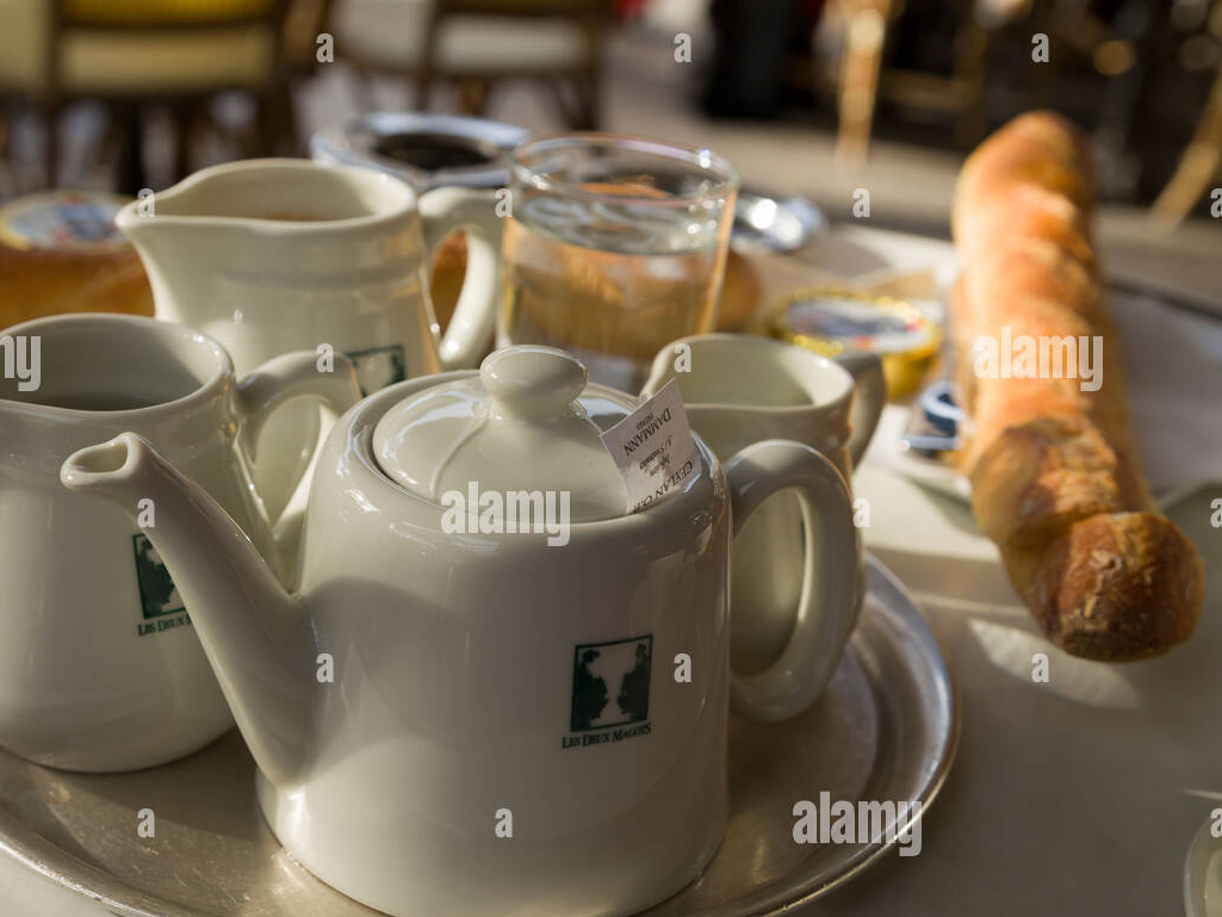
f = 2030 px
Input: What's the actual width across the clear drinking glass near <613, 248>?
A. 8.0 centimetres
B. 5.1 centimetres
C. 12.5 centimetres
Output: A. 8.0 centimetres
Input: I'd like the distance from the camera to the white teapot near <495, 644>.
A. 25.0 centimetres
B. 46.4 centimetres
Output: B. 46.4 centimetres
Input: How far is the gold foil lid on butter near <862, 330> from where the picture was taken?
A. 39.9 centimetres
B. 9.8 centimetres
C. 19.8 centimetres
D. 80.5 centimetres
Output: D. 80.5 centimetres
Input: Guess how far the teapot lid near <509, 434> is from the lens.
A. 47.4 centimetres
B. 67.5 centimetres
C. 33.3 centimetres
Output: A. 47.4 centimetres
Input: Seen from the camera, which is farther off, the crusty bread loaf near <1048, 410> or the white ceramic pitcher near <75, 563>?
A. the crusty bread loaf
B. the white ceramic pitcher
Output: A. the crusty bread loaf
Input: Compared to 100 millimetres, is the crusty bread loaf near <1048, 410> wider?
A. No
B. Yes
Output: A. No
